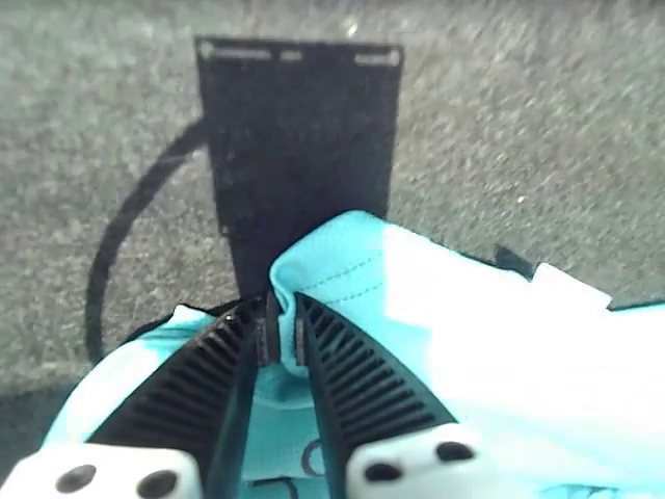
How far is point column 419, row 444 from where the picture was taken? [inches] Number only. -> 3.1
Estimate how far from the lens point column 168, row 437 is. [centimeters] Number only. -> 8.3
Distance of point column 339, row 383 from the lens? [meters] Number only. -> 0.099
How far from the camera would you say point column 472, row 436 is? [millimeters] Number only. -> 81
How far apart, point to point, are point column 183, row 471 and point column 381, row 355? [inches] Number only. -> 1.9
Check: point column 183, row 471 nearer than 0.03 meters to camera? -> no
